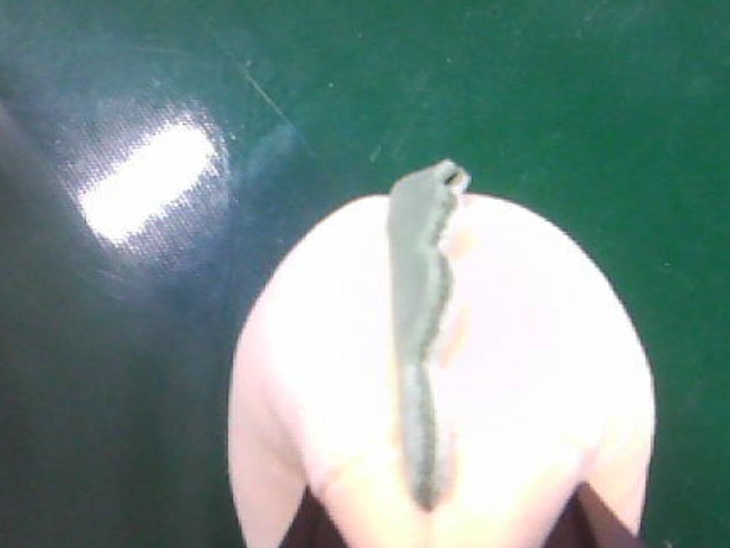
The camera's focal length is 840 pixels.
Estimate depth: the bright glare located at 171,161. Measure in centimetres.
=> 19.5 centimetres
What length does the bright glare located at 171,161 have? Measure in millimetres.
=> 34 millimetres
